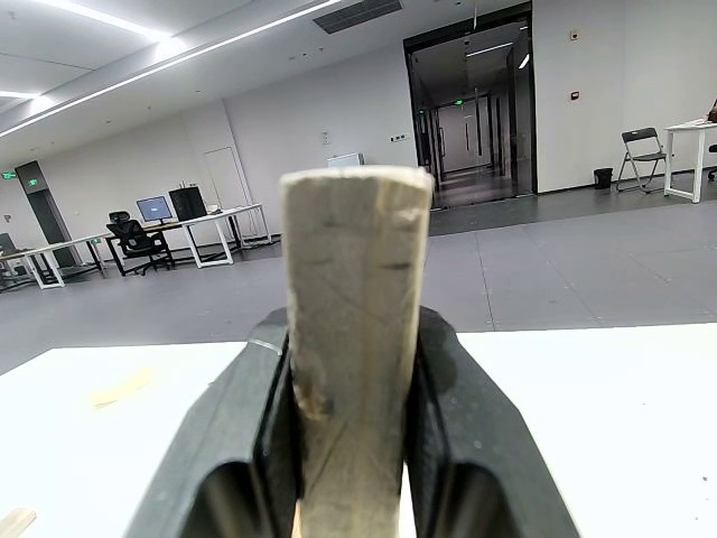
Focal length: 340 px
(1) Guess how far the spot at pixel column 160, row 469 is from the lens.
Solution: around 53 millimetres
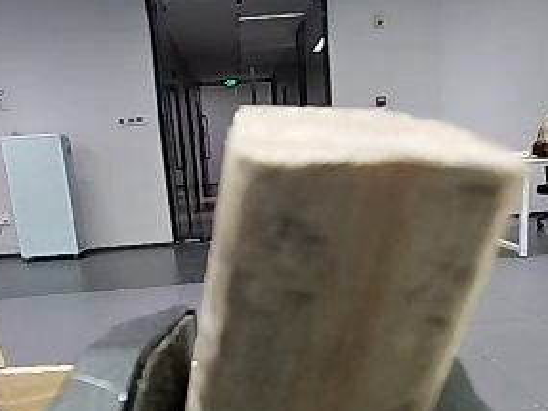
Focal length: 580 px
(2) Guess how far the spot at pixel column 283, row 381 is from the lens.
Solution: around 59 millimetres
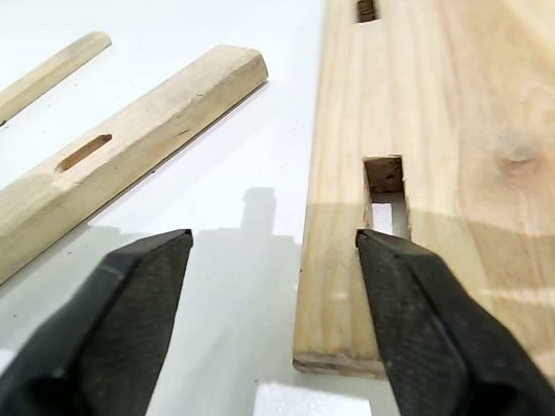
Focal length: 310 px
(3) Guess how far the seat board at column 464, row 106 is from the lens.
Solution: around 131 millimetres
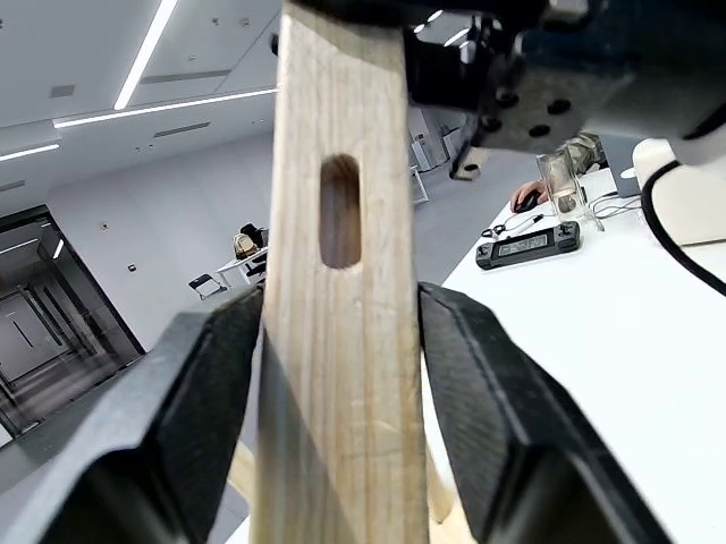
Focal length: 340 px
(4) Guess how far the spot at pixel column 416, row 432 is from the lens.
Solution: around 80 millimetres
